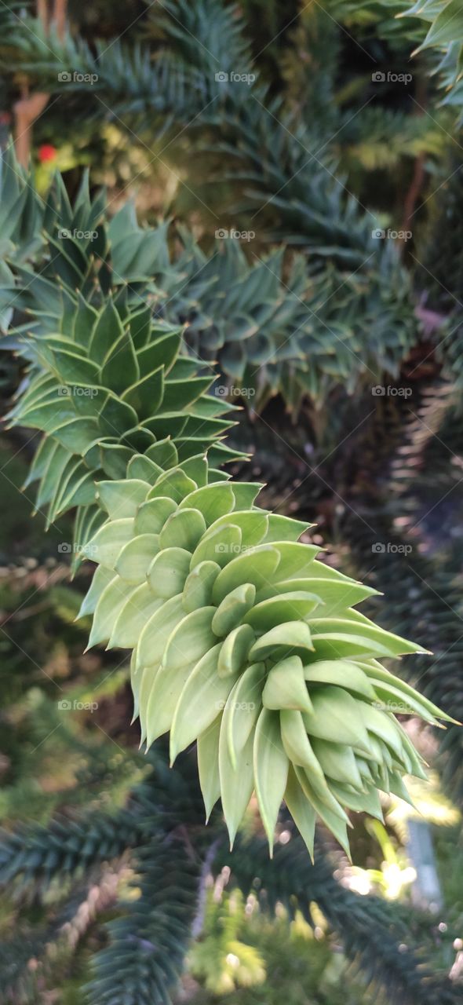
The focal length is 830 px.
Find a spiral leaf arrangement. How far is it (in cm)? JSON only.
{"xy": [211, 580], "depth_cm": 26.4}
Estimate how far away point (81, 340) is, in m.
0.34
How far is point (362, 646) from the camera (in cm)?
23.9
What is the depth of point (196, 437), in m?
0.32
